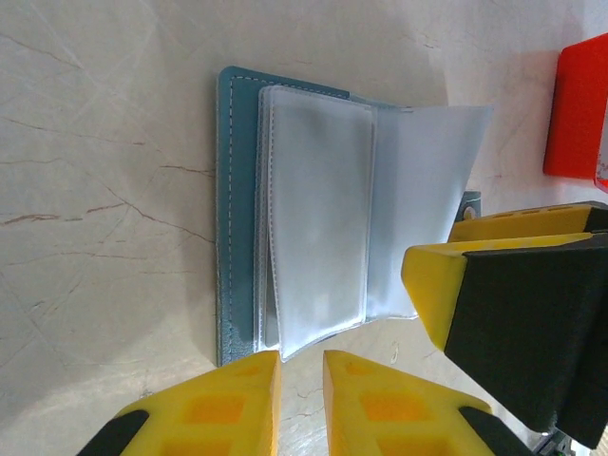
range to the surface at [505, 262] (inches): 4.2
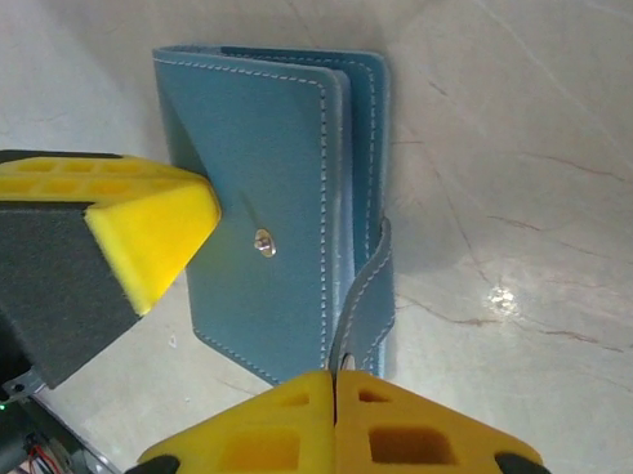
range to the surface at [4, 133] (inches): 10.9
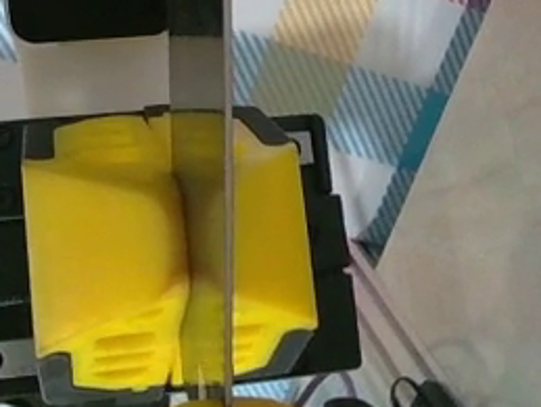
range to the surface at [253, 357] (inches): 6.1
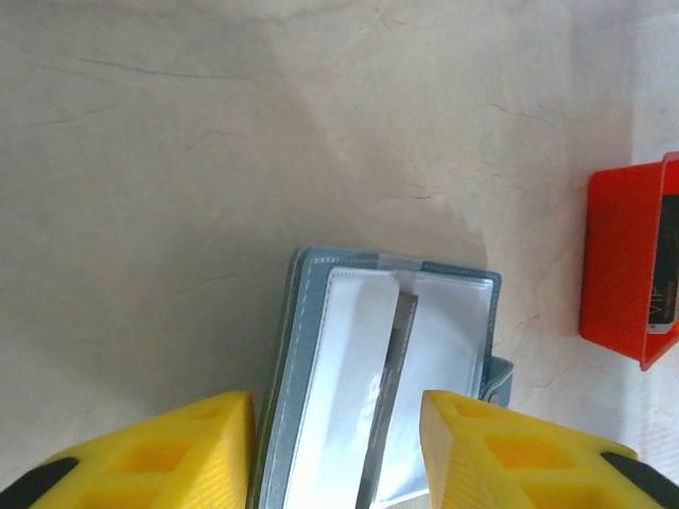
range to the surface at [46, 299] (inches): 3.8
